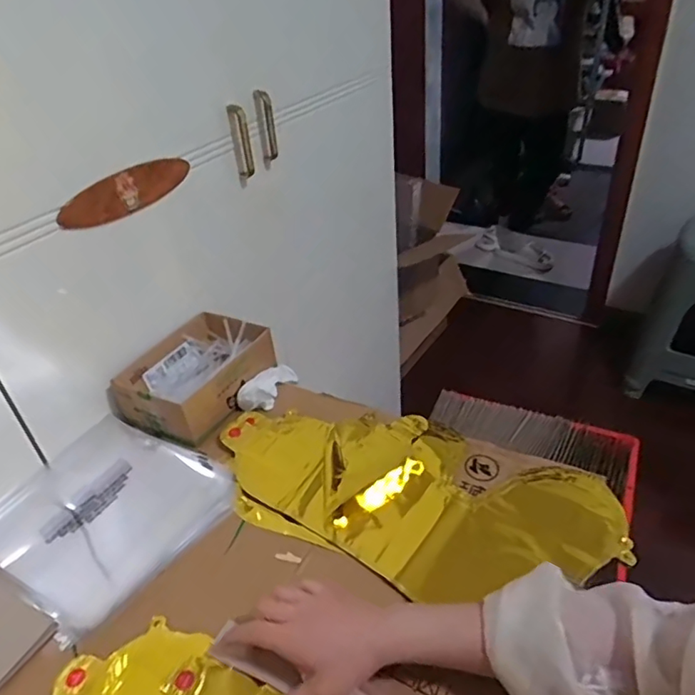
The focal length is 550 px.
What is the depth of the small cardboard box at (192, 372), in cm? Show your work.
Edges: (138, 428), (250, 322)
Actual span ≈ 20.7 cm
Span in the image = √((250 - 138)² + (428 - 322)²) = 154 px
Distance from the camera = focal length × actual span / span in the image = 550 × 20.7 / 154 = 73.9 cm
